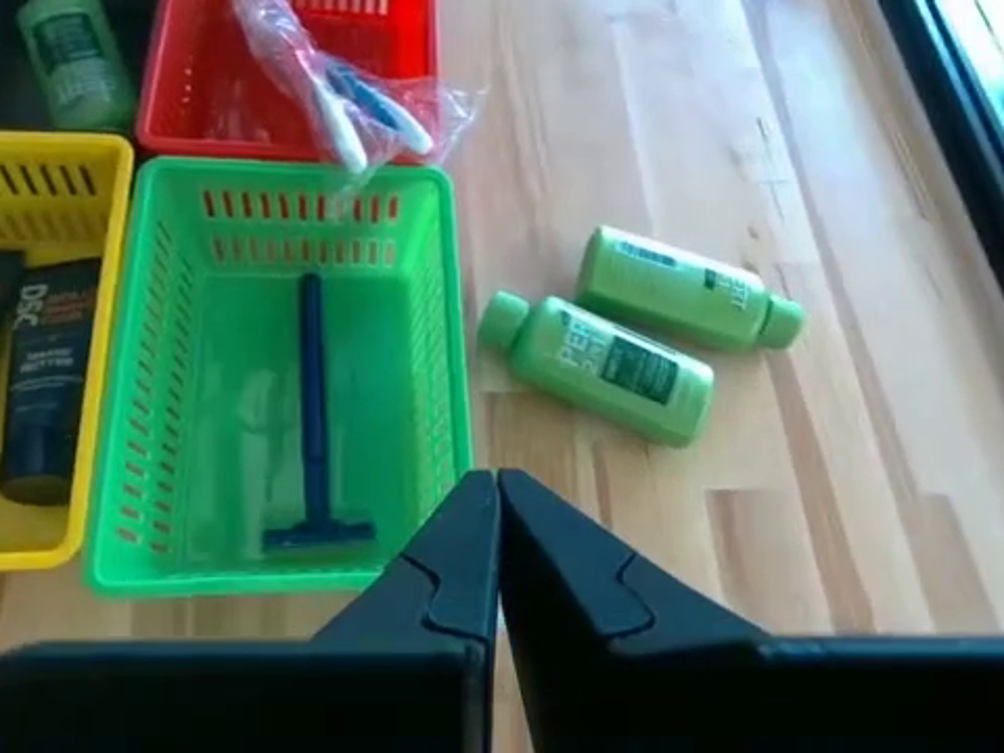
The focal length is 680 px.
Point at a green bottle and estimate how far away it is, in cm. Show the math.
Position in the image: (74, 51)
Endpoints: (38, 81), (119, 54)
Size in pixels = √((119 - 38)² + (81 - 54)²) = 85 px
Real size ≈ 3.7 cm
Distance = focal length × real size / size in pixels = 680 × 3.7 / 85 = 29.6 cm
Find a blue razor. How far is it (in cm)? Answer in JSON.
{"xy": [314, 419], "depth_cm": 26.4}
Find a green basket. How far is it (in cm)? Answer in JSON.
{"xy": [185, 344], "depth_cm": 26.8}
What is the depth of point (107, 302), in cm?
22.0
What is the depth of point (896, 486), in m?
0.29
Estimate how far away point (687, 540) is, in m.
0.28
